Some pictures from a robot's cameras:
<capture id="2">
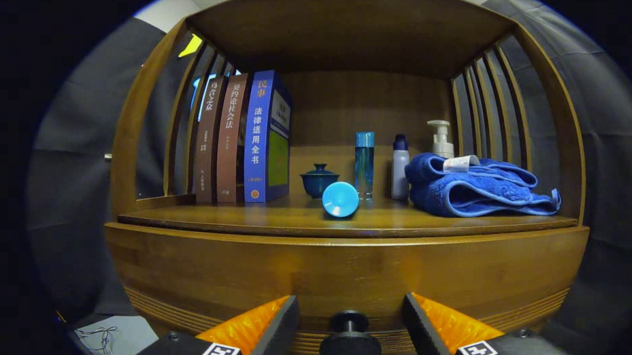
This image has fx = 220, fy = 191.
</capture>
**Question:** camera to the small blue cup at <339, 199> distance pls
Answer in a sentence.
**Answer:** I'd estimate 190 mm.

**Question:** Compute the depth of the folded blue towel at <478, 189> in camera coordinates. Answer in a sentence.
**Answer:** I'd estimate 174 mm.

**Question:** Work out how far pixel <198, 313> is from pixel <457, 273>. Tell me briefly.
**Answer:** About 219 mm, straight-line.

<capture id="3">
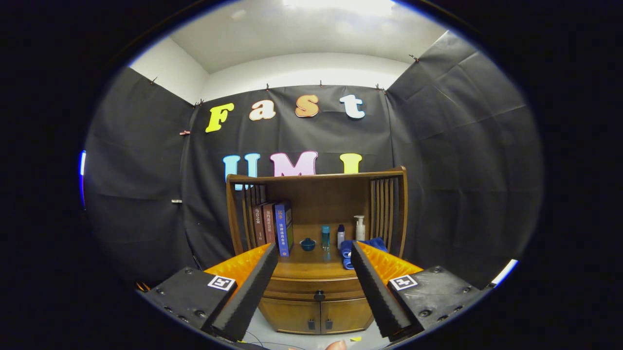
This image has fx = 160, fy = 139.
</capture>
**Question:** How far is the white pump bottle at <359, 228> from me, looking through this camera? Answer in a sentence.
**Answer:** It's about 680 mm away.

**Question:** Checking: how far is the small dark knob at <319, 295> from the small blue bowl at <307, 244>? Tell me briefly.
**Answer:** Roughly 286 mm in a straight line.

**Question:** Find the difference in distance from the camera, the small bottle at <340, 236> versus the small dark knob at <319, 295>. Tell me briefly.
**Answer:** About 256 mm further away.

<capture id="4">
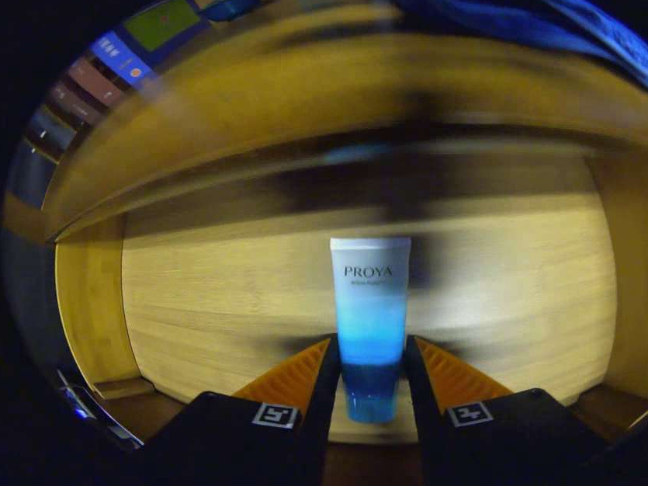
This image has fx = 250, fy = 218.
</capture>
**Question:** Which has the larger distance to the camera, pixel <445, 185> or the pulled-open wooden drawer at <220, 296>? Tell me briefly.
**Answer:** The pulled-open wooden drawer at <220, 296>, by depth.

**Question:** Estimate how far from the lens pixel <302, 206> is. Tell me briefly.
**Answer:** 137 mm or so.

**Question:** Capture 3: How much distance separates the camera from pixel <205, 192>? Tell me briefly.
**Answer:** Roughly 1083 mm from the viewpoint.

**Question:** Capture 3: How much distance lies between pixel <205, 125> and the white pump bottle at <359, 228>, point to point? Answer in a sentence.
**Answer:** It comes to 1570 mm.

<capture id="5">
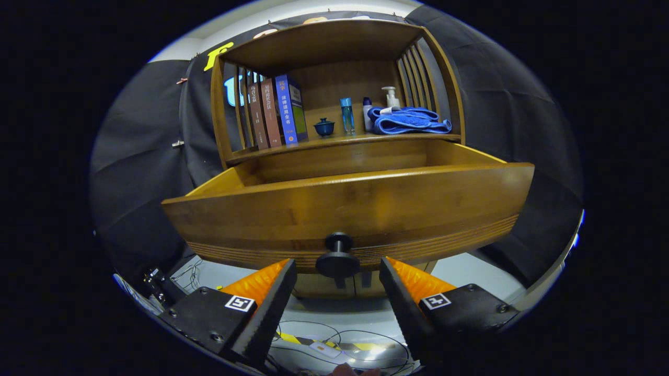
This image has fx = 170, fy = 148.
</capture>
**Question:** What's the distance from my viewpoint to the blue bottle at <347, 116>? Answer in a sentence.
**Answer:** It's roughly 509 mm from the lens.

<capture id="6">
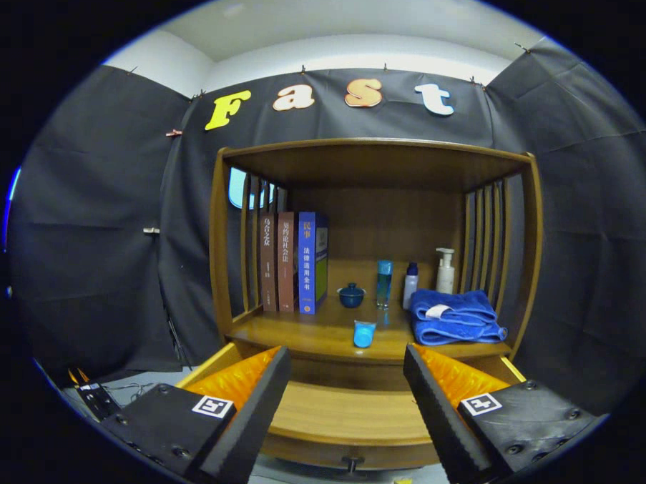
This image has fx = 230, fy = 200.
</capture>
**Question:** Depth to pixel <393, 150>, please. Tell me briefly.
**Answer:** Maybe 332 mm.

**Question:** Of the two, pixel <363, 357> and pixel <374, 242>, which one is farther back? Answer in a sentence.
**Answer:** My answer is pixel <374, 242>.

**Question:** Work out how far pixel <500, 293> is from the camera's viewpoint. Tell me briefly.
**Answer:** 357 mm.

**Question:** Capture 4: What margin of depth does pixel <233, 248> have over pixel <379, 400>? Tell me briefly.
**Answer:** Around 37 mm, I think.

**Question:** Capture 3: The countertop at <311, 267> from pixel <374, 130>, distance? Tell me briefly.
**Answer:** Roughly 1159 mm in a straight line.

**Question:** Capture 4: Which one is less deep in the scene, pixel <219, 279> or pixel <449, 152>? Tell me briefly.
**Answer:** Looks like pixel <449, 152>.

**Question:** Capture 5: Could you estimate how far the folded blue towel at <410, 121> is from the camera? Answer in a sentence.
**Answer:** I'd say 314 mm.

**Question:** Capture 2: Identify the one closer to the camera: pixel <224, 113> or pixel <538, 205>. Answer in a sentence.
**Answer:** Pixel <538, 205> is nearer the lens.

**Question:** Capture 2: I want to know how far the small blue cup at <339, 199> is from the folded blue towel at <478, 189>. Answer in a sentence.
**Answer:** I get 136 mm.

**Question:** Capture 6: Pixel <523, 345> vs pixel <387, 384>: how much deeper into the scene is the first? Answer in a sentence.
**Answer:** Pixel <523, 345> sits 285 mm further back.

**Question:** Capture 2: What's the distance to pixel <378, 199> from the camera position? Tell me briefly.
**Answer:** Around 388 mm.

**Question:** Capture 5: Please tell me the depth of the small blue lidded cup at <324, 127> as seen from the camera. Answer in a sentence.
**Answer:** It's 511 mm away.

